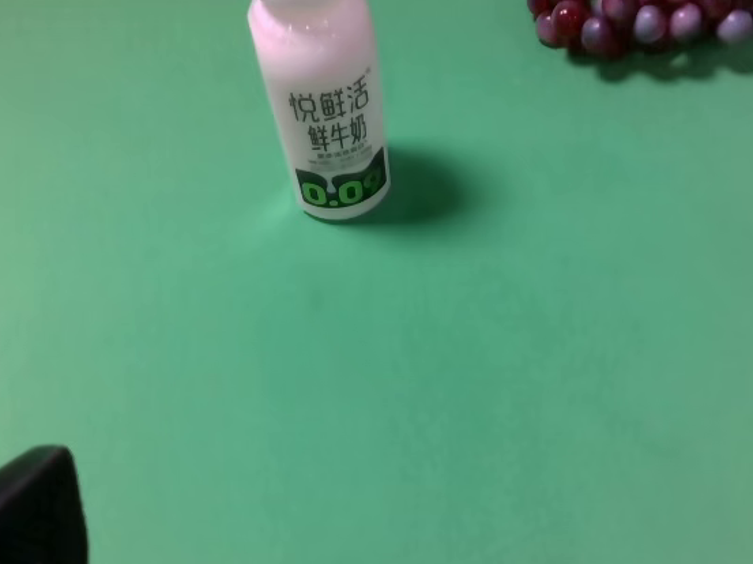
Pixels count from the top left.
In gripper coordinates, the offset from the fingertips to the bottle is 3.1 centimetres to the left, 2.0 centimetres up and 23.6 centimetres forward.
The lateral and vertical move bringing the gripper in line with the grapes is 13.1 centimetres to the right and 4.6 centimetres up.
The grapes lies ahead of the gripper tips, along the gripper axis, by 33.7 centimetres.
